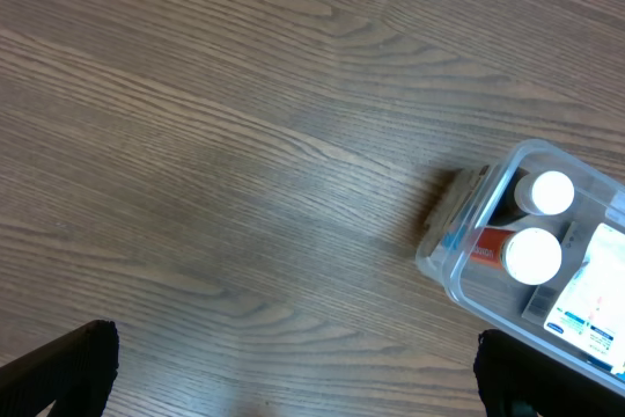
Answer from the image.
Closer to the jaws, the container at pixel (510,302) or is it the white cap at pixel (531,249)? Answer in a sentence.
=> The jaws are nearer to one of the container at pixel (510,302) and the white cap at pixel (531,249), namely the white cap.
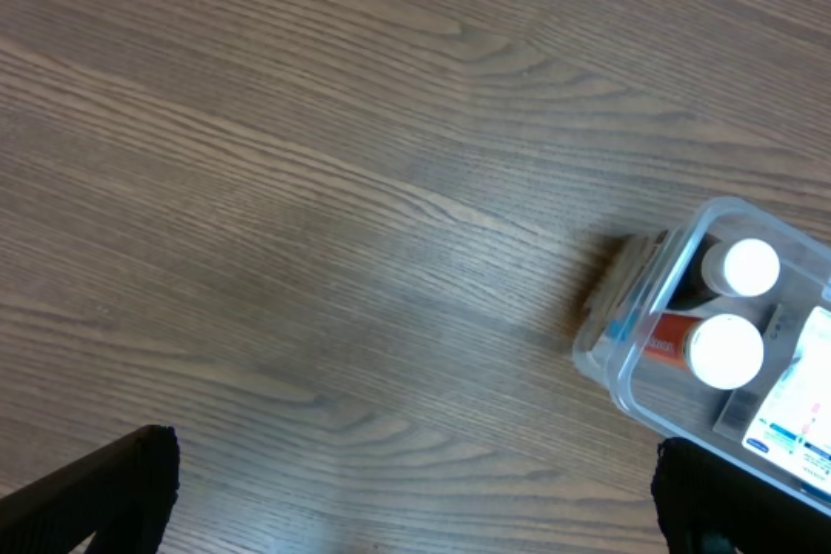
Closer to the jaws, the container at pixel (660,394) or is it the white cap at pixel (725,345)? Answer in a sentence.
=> The jaws are nearer to one of the container at pixel (660,394) and the white cap at pixel (725,345), namely the white cap.
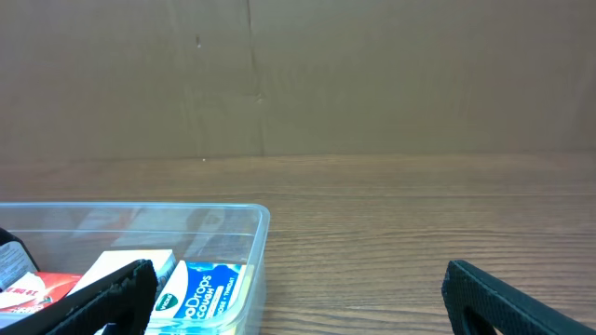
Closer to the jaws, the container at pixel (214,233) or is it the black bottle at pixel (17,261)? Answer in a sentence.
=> The jaws are nearer to one of the container at pixel (214,233) and the black bottle at pixel (17,261), namely the container.
